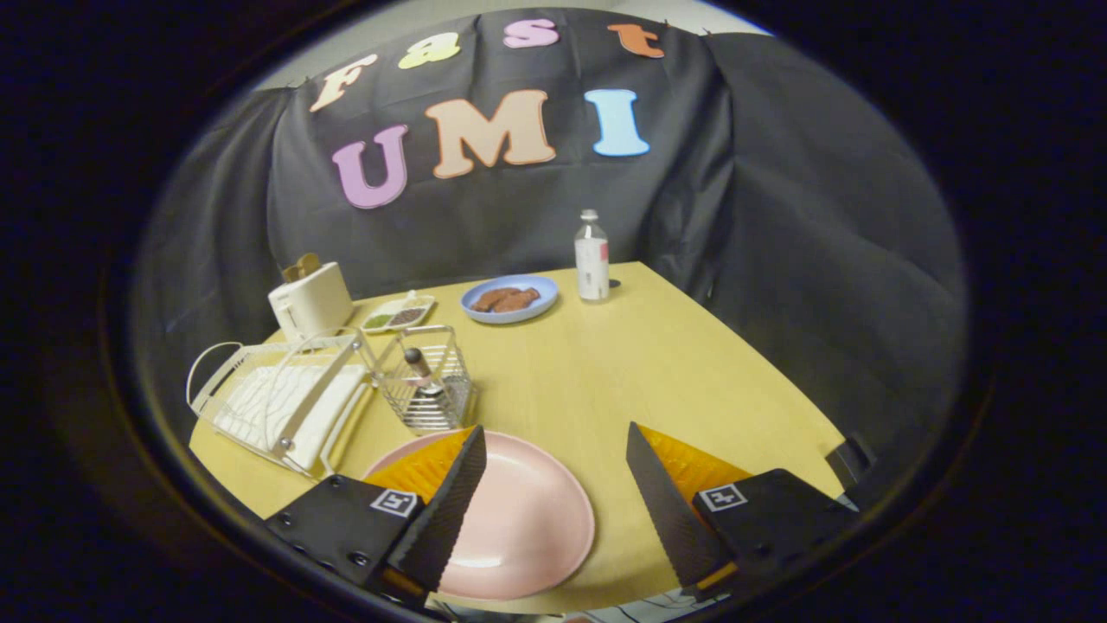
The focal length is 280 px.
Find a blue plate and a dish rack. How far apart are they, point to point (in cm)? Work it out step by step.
Blue plate: pixel (521, 282), depth ≈ 65.2 cm
Dish rack: pixel (428, 414), depth ≈ 27.8 cm
Gap across the image ≈ 23.2 cm
Depth gap = 65.2 − 27.8 = 37.4 cm
Distance = √(gap across the image² + depth gap²) = √(23.2² + 37.4²) = 44.0 cm
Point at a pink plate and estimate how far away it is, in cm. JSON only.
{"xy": [528, 529], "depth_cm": 18.0}
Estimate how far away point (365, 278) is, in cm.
81.2
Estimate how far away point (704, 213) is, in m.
0.741
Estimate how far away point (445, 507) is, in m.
0.073
